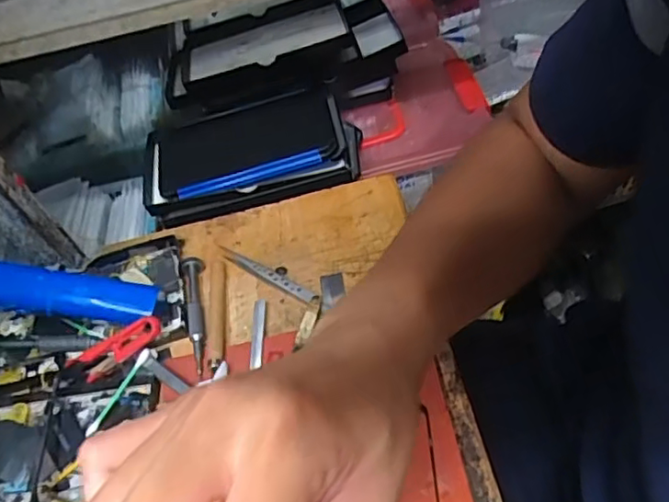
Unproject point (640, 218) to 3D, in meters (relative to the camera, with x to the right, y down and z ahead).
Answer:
(0.170, -0.018, 0.319)

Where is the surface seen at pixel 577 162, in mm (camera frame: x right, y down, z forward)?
(145, -53, 346)

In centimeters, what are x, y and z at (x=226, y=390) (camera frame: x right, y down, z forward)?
(-3.6, 4.7, 20.2)

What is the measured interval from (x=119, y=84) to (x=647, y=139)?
748 millimetres

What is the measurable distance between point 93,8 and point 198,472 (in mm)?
331

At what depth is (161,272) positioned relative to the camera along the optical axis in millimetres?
523

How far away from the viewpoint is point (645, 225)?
12.52 inches

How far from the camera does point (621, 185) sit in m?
0.325

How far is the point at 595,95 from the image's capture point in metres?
0.332

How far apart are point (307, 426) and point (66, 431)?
0.328 m

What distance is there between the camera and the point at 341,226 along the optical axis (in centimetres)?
52.5

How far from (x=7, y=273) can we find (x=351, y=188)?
28.4cm

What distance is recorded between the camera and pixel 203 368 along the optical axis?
456mm

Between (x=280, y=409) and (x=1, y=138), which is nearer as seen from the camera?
(x=280, y=409)

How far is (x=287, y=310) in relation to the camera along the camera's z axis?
1.584 ft

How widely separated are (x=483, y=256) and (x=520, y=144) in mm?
92

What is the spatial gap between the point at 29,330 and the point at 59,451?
0.406 ft

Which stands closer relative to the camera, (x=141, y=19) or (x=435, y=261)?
(x=435, y=261)

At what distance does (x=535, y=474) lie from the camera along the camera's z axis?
0.541 m

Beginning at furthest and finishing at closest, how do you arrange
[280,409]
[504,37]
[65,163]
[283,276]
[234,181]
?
[65,163]
[504,37]
[234,181]
[283,276]
[280,409]

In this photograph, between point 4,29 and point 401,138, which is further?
point 401,138

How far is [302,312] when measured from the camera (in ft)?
1.560

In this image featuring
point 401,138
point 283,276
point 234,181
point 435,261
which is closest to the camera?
point 435,261
